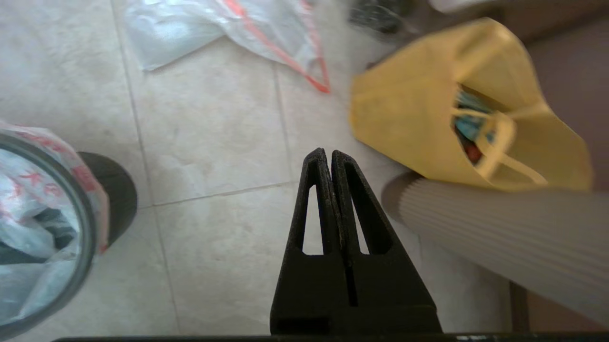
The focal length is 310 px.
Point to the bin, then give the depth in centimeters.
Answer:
(118, 190), 54.5 centimeters

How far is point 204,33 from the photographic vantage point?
22.81 inches

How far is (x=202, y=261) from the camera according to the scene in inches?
26.59

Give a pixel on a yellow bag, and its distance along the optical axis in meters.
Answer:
[418,123], 0.544 meters

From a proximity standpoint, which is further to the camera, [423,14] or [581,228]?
[423,14]

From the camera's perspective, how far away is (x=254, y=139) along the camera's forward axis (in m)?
0.678

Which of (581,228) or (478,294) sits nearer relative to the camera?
(581,228)

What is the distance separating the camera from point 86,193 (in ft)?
1.280

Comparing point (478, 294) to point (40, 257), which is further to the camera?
point (478, 294)

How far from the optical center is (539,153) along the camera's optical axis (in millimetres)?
514

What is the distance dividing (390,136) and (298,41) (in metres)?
0.263

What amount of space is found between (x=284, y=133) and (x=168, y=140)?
247mm

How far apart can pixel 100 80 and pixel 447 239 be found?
730 millimetres

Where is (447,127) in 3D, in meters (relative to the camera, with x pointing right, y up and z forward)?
(0.201, 0.063, 0.433)

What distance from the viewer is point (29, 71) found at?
0.584 meters

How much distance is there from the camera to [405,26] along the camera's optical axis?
0.638 m

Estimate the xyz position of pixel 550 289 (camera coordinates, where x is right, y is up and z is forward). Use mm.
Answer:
(302, -145, 375)

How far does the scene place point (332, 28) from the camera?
2.252ft

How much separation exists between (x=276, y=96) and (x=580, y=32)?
606mm
